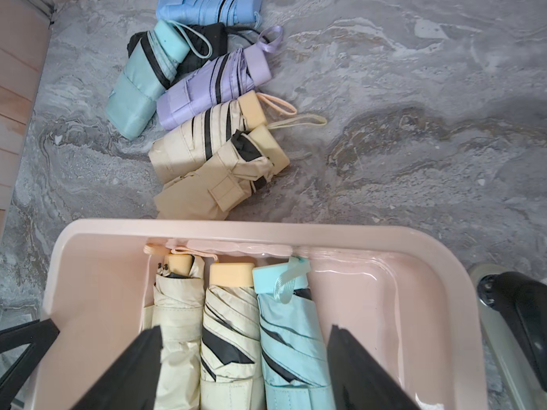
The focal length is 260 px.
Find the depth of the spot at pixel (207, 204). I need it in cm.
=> 28.8 cm.
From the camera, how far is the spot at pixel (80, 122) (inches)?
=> 17.6 in.
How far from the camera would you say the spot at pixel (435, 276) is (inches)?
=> 6.2 in.
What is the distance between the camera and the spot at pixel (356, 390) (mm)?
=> 79 mm.
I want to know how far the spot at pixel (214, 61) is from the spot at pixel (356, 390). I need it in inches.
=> 14.2 in.
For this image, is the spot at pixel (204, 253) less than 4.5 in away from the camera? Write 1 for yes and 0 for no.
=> 0
